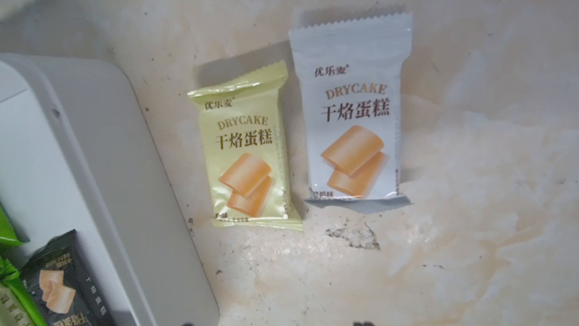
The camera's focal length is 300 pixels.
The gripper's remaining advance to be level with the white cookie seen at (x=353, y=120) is 7.1cm.
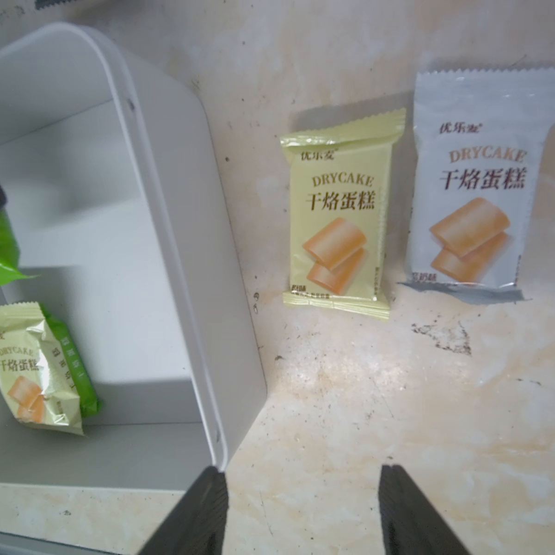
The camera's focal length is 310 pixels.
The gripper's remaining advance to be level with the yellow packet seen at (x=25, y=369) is 8.4cm.
